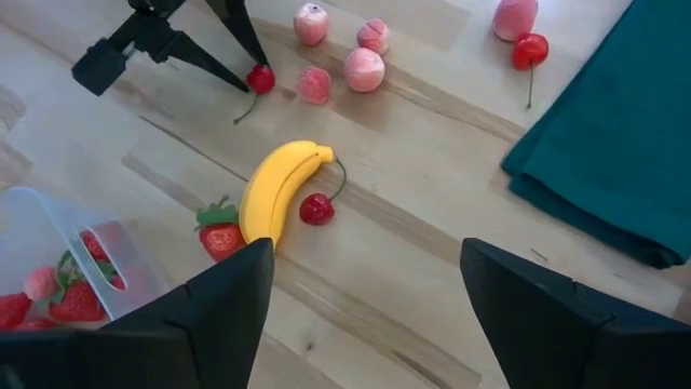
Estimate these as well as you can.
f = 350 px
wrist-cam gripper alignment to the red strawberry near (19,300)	269 millimetres to the left and 121 millimetres down
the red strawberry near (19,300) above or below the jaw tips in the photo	below
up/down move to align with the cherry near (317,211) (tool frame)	47 millimetres down
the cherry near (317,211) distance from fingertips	152 millimetres
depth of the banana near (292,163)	259 millimetres
